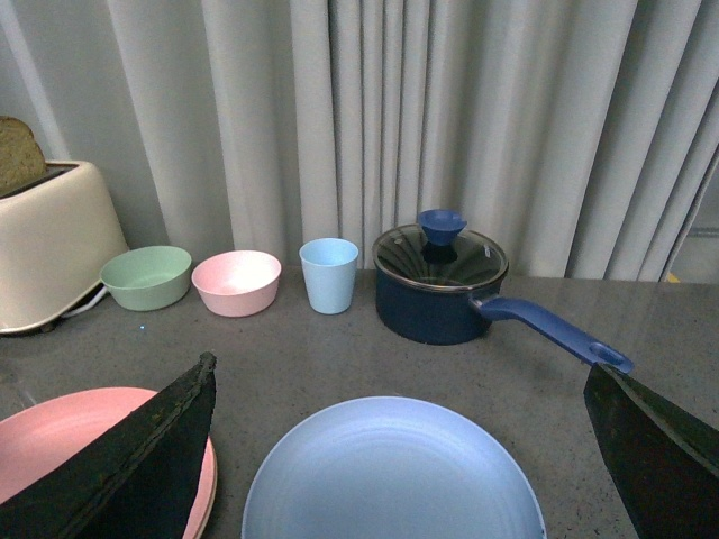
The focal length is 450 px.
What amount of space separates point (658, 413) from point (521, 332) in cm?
51.1

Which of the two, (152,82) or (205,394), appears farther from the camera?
(152,82)

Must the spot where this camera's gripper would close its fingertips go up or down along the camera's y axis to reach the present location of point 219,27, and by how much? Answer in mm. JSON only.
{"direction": "up", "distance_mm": 311}

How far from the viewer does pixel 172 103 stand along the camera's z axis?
59.2cm

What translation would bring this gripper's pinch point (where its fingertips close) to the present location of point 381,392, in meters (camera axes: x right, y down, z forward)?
(0.015, 0.102, 0.374)

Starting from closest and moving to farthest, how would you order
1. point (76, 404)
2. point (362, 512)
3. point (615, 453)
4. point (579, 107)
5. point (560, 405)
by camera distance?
point (615, 453) → point (362, 512) → point (76, 404) → point (560, 405) → point (579, 107)

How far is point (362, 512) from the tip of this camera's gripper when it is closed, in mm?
300

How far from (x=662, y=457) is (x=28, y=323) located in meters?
0.64

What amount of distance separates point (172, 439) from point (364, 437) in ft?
1.15

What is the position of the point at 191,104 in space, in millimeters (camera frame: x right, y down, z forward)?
(-231, -233, 609)

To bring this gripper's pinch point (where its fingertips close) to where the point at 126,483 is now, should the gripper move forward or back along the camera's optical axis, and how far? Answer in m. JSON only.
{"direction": "back", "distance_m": 0.034}

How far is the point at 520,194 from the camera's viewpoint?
657 millimetres

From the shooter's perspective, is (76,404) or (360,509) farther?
(76,404)

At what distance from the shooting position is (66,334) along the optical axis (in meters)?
0.55

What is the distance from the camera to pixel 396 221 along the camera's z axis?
0.66 metres

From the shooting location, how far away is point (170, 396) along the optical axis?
8.3 cm

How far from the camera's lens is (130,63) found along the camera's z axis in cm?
54.5

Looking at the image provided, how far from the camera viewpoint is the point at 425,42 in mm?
525

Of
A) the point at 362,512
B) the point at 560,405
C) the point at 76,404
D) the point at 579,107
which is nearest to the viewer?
the point at 362,512

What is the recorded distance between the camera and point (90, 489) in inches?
2.44

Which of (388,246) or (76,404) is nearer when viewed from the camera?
(76,404)

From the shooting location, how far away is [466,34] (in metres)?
0.54

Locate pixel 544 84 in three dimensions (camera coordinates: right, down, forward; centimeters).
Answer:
(23.8, -24.6, 57.5)

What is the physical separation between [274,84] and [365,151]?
0.15m

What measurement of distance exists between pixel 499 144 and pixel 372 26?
0.723 ft

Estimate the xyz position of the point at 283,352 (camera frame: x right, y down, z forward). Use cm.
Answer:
(-9.0, 9.1, 52.8)

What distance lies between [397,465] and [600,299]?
1.378ft
